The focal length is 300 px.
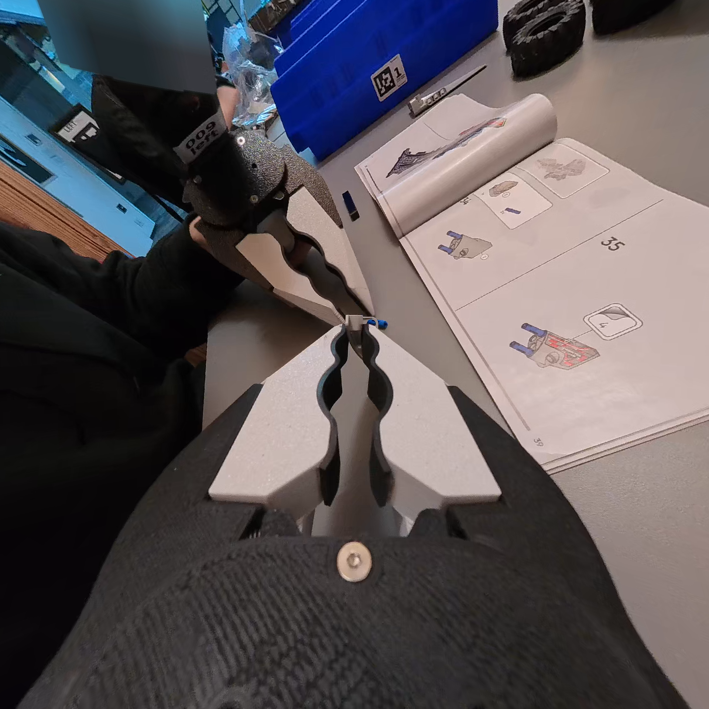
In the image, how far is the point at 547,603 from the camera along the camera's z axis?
0.04m

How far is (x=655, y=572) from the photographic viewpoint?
9.5cm

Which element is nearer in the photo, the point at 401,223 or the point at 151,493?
the point at 151,493

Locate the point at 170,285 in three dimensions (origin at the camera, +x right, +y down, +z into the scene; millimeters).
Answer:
(-210, -78, 339)

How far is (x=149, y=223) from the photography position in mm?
4676

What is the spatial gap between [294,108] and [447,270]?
34.0 cm

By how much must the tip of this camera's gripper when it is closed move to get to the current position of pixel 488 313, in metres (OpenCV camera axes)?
(0.077, -0.009, 0.019)

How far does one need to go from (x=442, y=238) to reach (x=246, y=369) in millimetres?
196

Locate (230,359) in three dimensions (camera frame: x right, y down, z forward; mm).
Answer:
(-120, 5, 289)

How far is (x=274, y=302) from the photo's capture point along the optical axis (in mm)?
304

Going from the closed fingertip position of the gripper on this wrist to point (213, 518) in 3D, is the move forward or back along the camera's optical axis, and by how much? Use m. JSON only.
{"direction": "back", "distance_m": 0.093}

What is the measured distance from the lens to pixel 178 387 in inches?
12.05

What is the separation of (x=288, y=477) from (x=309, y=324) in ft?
0.64

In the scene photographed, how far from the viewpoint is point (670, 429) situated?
110 mm

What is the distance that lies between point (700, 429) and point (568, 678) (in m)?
0.12

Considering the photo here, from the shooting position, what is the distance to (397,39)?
34.7 cm

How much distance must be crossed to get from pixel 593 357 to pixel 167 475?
0.545 feet

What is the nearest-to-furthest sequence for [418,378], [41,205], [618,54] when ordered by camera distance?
[418,378] < [618,54] < [41,205]

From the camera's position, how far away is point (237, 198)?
205 millimetres

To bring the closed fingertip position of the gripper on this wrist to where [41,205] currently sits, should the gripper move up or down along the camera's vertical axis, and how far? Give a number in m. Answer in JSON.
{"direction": "up", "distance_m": 0.314}

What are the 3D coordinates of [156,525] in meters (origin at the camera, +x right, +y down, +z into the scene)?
(-0.039, 0.033, 0.058)

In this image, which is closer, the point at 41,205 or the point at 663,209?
the point at 663,209

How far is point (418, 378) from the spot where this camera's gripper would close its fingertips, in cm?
6.4

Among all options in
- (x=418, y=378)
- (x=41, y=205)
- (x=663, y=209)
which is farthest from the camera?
(x=41, y=205)

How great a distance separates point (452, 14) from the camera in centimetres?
33.9

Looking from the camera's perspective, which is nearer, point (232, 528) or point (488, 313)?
point (232, 528)

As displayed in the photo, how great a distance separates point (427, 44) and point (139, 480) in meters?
0.55
